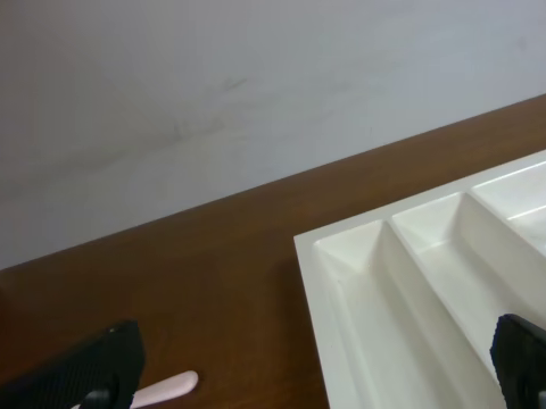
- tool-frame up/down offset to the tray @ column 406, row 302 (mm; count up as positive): -147
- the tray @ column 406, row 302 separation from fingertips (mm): 247
